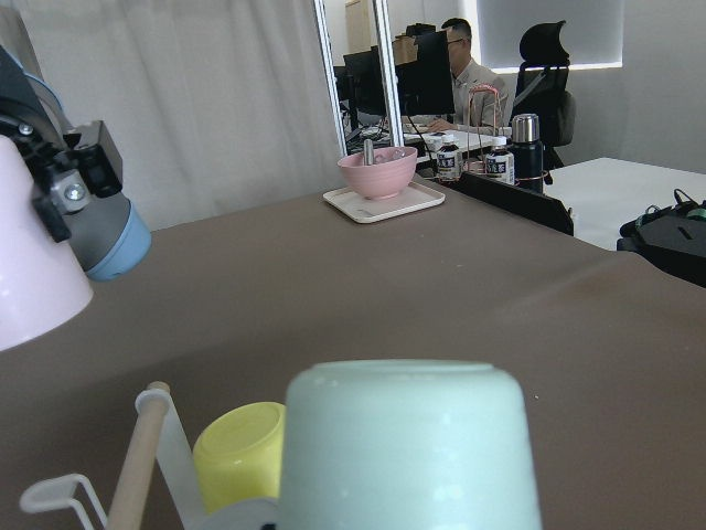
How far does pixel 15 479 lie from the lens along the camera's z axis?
51.4 centimetres

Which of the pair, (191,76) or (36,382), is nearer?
(36,382)

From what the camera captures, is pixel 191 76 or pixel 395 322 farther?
pixel 191 76

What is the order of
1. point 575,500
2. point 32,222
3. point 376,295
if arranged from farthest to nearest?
point 376,295 → point 575,500 → point 32,222

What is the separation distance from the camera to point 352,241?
3.301 feet

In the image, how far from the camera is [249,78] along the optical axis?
1.818 metres

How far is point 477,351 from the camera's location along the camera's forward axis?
58.6 cm

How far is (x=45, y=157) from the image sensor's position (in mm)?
259

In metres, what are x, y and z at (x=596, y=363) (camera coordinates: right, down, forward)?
(0.251, 0.104, 0.528)

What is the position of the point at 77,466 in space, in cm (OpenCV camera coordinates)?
(-28.1, 20.7, 51.7)

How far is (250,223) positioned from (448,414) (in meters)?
1.188

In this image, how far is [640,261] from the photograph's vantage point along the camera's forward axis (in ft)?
2.315

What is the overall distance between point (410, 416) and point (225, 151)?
1876 mm

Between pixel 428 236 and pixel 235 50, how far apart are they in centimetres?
121.4

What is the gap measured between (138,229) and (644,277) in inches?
24.39

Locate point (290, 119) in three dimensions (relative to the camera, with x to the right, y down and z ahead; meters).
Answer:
(-0.237, -0.533, 1.896)

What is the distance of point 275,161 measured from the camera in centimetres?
192.1

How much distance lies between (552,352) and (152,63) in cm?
165.5

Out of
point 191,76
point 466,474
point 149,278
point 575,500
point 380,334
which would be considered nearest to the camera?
point 466,474

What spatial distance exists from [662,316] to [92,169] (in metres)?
0.598

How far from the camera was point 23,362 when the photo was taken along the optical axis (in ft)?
2.484

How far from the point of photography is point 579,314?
620mm

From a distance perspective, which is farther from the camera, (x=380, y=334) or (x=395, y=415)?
(x=380, y=334)
